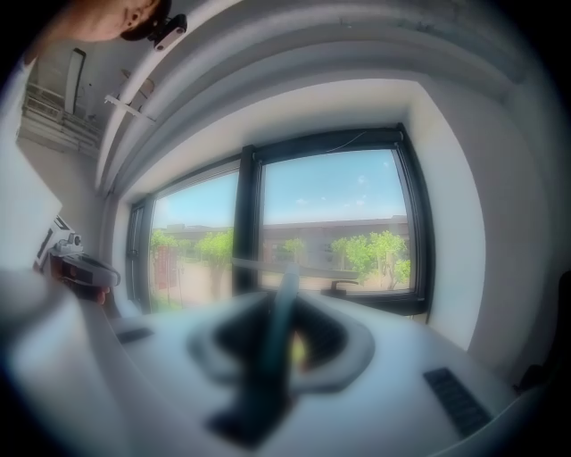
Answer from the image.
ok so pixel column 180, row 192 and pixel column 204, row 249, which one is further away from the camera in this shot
Pixel column 180, row 192 is further away.

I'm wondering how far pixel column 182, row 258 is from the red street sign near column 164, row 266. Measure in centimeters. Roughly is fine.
It comes to 42 cm.

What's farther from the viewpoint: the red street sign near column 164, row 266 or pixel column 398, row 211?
Farther: the red street sign near column 164, row 266

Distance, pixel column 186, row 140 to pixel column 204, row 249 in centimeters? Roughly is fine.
Around 77 cm, point to point.

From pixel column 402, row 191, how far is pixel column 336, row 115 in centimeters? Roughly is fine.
Just about 51 cm.

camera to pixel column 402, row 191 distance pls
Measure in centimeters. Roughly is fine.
54 cm from the camera.

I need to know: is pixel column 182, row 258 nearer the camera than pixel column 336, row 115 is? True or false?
false

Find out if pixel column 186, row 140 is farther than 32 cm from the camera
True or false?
true

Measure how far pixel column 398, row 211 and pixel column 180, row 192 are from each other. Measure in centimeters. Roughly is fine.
Just about 176 cm.

